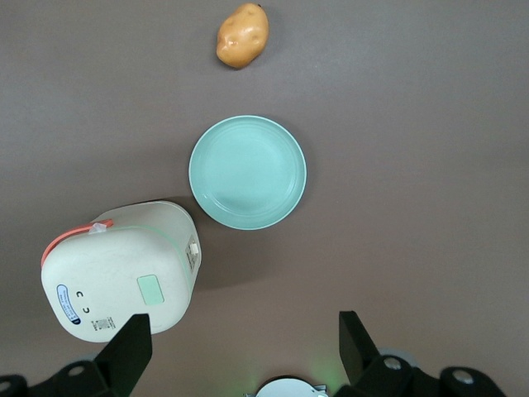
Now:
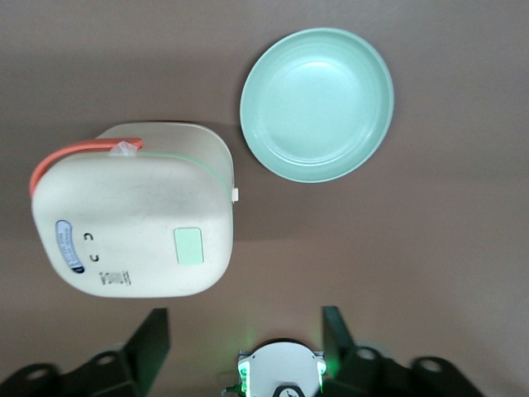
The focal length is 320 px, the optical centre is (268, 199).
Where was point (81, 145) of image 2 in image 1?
[71, 231]
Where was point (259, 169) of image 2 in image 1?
[218, 225]
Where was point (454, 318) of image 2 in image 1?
[437, 330]
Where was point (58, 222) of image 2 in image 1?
[58, 286]
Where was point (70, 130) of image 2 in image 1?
[74, 222]
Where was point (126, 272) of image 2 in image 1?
[110, 318]
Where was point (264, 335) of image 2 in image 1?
[265, 374]
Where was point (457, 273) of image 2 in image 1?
[421, 285]
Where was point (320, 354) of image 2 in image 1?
[321, 388]
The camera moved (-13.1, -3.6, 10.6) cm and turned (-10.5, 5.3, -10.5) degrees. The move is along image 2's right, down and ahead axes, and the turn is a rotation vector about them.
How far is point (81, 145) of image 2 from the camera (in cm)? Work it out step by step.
Match in image 1: (71, 231)
Lens distortion: small
With the camera's turn undone = (71, 231) rotated by (10.5, -5.3, 10.5) degrees = (28, 131)
Shift in x = 28 − 81 = -53 px
Pixels from centre = 28 − 268 = -240 px
Depth = (focal length × move right − pixels from centre × move ahead) ÷ shift = (320 × (-13.1) − (-240) × 10.6) ÷ (-53) = (-4192 − (-2544)) ÷ (-53) = -1648 ÷ (-53) = 31.1 cm
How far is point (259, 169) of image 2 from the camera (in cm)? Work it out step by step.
Match in image 1: (218, 225)
Lens distortion: small
With the camera's turn undone = (218, 225) rotated by (10.5, -5.3, 10.5) degrees = (188, 154)
Shift in x = 188 − 259 = -71 px
Pixels from centre = 188 − 268 = -80 px
Depth = (focal length × move right − pixels from centre × move ahead) ÷ shift = (320 × (-13.1) − (-80) × 10.6) ÷ (-71) = (-4192 − (-848)) ÷ (-71) = -3344 ÷ (-71) = 47.1 cm
